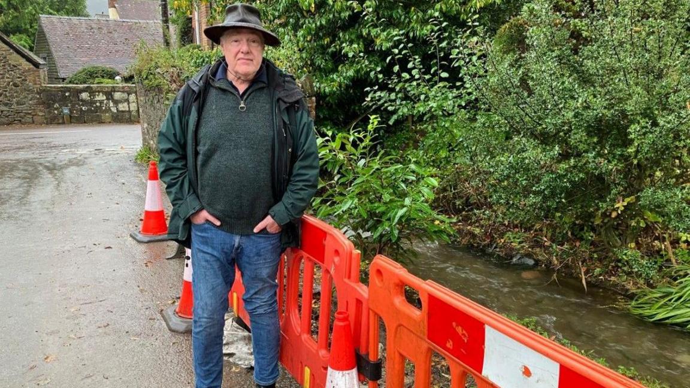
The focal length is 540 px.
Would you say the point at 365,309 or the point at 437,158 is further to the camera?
the point at 437,158

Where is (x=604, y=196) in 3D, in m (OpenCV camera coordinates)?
(2.30, 0.02, 4.85)

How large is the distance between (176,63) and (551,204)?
7077mm

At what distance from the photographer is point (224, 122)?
277cm

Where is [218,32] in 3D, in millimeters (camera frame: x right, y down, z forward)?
(-666, -849, 2865)

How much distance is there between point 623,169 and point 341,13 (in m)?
4.23

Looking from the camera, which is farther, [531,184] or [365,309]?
[531,184]

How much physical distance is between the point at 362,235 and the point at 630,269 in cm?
264

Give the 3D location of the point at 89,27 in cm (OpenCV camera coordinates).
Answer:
(-1749, -1142, 3731)

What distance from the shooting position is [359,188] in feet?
12.7

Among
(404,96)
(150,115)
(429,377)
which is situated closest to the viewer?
(429,377)

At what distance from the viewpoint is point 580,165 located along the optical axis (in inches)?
177

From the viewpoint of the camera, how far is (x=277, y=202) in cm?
292

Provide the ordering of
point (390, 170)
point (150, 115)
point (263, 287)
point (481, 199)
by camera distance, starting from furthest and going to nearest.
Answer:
point (150, 115) > point (481, 199) > point (390, 170) > point (263, 287)

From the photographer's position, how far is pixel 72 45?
35312mm

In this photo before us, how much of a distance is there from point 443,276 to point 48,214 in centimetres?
539

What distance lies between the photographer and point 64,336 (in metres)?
3.95

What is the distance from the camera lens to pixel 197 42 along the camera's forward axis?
1970 centimetres

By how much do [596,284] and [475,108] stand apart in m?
2.59

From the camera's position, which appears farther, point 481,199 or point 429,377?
point 481,199

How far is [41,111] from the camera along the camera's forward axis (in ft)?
68.3

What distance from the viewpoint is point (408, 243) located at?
5.95 m

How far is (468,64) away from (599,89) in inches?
69.2
